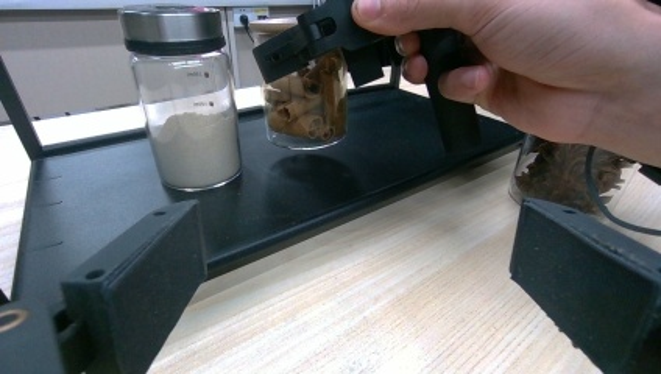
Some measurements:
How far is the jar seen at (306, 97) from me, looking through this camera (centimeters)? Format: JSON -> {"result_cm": 26.4}
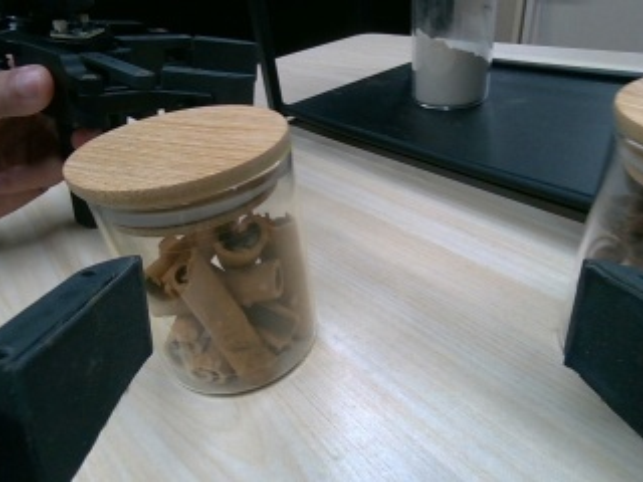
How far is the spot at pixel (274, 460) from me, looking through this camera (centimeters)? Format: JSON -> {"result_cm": 13.7}
